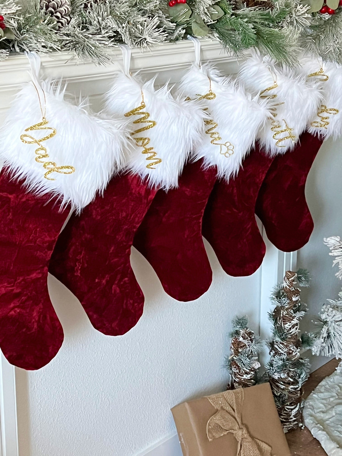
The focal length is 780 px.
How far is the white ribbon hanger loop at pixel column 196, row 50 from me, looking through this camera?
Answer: 5.0 ft
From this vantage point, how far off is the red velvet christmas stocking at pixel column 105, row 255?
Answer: 5.0 ft
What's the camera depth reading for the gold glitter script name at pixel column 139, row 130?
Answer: 4.7 ft
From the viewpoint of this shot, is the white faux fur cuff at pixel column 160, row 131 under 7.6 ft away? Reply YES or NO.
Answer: YES
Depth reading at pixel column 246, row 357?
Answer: 6.5 ft
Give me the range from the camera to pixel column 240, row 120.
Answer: 5.1 ft
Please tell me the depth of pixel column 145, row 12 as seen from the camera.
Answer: 4.7 ft
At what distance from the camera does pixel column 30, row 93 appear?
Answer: 4.3 ft
